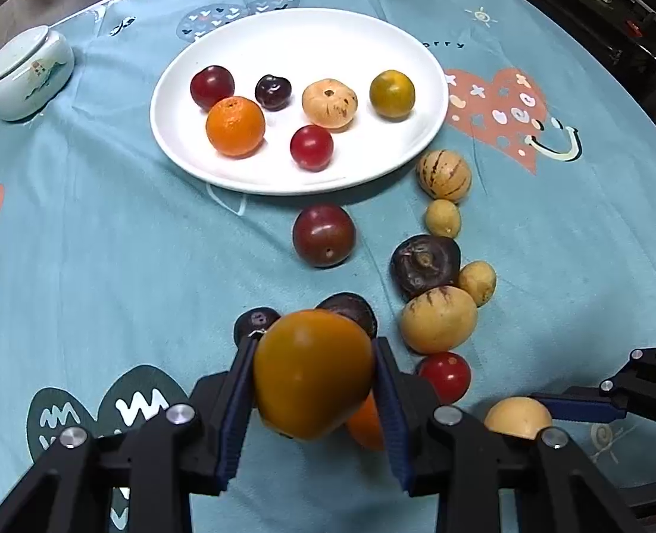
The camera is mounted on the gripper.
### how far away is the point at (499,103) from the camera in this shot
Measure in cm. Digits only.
30.6

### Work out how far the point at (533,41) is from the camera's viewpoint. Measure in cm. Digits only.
35.0

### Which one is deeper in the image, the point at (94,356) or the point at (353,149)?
point at (353,149)

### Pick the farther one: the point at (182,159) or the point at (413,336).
point at (182,159)

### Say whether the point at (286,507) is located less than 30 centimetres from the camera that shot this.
yes

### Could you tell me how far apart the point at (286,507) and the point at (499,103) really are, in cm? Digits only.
37.7

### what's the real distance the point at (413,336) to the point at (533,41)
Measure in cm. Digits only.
42.1

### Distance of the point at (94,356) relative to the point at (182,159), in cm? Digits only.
15.5

